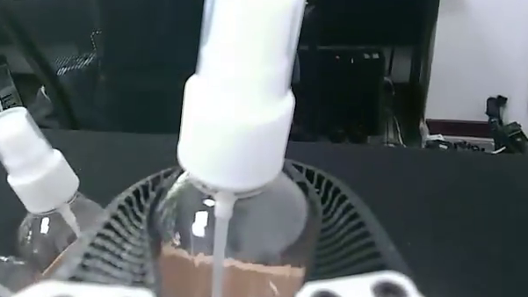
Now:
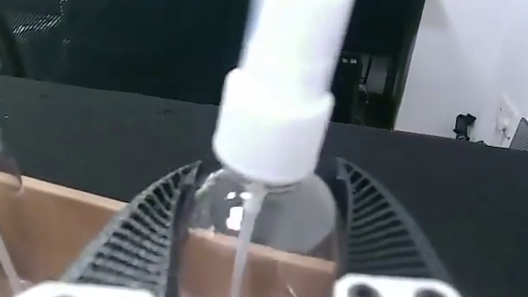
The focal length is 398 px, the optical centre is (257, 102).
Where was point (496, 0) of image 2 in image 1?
out of view
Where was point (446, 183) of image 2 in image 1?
[447, 189]
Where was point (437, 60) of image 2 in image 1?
[461, 45]
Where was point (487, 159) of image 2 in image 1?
[485, 163]
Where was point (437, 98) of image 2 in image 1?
[465, 83]
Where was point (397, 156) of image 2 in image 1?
[403, 168]
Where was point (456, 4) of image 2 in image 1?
out of view
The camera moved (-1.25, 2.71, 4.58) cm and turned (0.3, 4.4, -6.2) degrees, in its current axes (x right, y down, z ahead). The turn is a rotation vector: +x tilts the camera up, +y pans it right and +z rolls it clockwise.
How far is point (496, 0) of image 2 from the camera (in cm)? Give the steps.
Same point in image 1: out of view, so can't triangulate
Depth: about 120.1 cm
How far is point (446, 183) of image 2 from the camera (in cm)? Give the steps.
Same point in image 1: (447, 189)
Lens distortion: small
Without the rotation = (447, 189) rotated by (-0.3, -4.4, 6.2) degrees = (401, 206)
Disparity in x = 401 - 446 = -45 px
Pixels from centre = 401 - 257 = 144 px
Depth = (focal length * move right - pixels from centre * move ahead) / disparity = (398 * (-1.25) - 144 * 4.58) / (-45) = (-497.5 - 659.52) / (-45) = -1157.02 / (-45) = 25.7 cm
